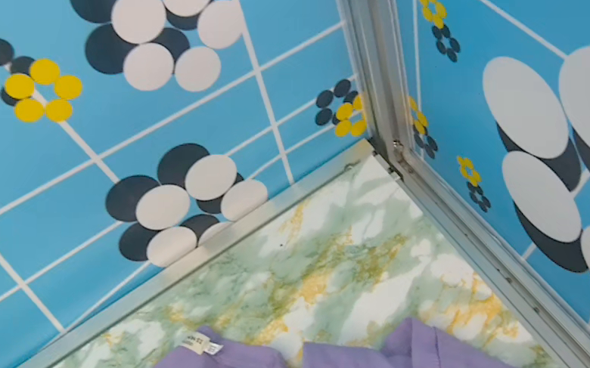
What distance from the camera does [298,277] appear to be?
1.614ft

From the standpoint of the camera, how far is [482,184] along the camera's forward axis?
48.7cm

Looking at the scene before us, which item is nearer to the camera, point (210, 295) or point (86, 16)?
point (86, 16)

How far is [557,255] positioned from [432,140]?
0.530 ft

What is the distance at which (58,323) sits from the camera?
544mm

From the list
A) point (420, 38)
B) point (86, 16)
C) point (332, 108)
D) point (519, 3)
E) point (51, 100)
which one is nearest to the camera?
point (519, 3)

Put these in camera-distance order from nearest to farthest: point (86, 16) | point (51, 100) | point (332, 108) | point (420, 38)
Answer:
point (86, 16)
point (51, 100)
point (420, 38)
point (332, 108)

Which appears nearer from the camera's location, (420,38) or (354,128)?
(420,38)

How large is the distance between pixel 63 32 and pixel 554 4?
326 millimetres

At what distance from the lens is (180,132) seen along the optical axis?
47.3 centimetres

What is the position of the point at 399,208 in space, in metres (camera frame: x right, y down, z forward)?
(0.101, 0.021, 0.501)

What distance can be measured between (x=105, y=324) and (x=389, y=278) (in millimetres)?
297

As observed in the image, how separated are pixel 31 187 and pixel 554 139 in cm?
41.6

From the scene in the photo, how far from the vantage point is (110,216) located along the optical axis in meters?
0.492

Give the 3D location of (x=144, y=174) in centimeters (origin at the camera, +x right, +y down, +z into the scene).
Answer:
(-14.5, -0.9, 48.2)

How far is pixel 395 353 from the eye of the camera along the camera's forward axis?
41.8cm

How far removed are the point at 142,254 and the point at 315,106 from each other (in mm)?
238

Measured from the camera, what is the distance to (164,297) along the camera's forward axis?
51.8cm

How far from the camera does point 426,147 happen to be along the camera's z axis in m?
0.554

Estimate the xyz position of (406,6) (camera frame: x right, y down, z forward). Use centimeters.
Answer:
(9.5, -14.3, 43.5)

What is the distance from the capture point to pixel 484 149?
45.0cm

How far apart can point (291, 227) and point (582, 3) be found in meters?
0.322
